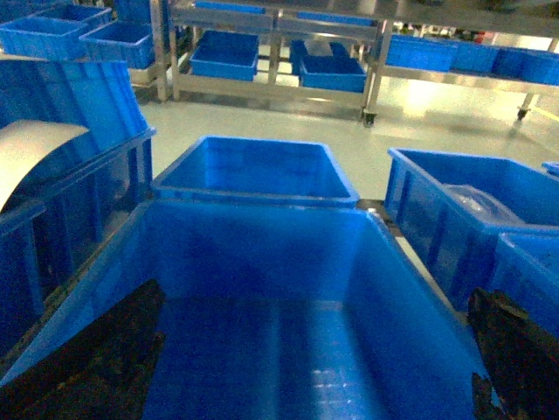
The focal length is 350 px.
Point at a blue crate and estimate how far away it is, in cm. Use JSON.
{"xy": [230, 170], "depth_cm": 90.7}
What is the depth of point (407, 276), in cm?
36.5
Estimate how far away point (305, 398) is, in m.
0.397
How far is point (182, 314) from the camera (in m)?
0.496
